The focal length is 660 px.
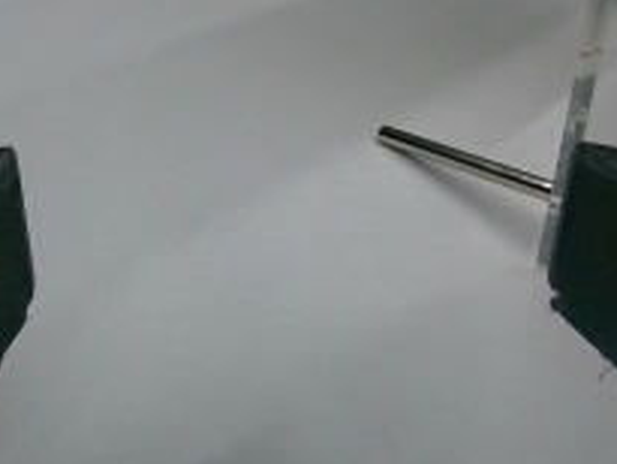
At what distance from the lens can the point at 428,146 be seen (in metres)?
0.214

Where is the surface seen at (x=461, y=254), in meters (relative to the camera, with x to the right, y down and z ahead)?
(0.042, 0.006, 0.185)

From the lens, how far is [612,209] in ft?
0.294

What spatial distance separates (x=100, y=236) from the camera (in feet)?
0.548

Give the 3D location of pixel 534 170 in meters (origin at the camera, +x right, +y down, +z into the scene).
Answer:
(0.074, -0.021, 0.221)

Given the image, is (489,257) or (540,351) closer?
(540,351)

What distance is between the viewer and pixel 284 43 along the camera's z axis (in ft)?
0.851

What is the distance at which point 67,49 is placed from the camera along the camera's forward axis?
0.233 meters

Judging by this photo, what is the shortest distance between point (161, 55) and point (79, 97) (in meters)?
0.041

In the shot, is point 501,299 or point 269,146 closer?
point 501,299

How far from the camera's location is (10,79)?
213mm

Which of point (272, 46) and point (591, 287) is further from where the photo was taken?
point (272, 46)

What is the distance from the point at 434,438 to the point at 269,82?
142 millimetres

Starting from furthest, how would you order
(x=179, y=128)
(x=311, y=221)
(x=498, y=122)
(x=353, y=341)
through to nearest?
(x=498, y=122), (x=179, y=128), (x=311, y=221), (x=353, y=341)

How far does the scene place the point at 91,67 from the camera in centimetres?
22.6

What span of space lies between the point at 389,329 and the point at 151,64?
0.135 meters

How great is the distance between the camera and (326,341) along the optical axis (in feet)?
0.508

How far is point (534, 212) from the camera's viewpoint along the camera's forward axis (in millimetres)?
205

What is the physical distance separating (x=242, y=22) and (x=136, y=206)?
12.3 cm

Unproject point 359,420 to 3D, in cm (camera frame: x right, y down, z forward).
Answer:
(1.1, 4.0, 14.1)

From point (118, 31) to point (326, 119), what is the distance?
0.093 meters

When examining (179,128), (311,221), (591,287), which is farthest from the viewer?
(179,128)
